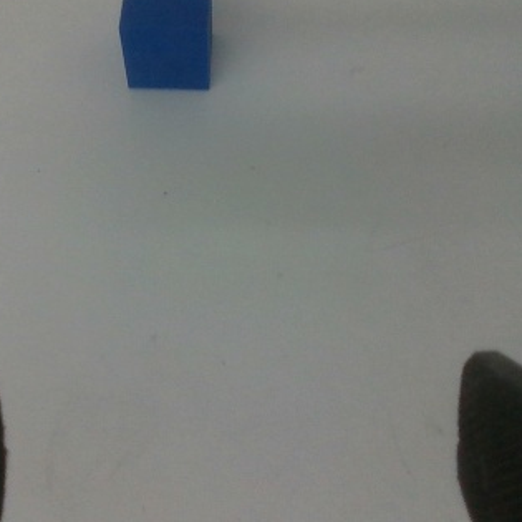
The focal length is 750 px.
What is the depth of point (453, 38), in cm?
49.7
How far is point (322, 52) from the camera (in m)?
0.494
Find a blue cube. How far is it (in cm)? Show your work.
Position in the image: (168, 0)
Edge pixels: (120, 29), (211, 29)
Size in the image = 211 - 120 = 91 px
Real size ≈ 5.3 cm
Depth = focal length * real size / size in the image = 750 * 5.3 / 91 = 43.7 cm
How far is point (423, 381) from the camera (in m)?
0.369
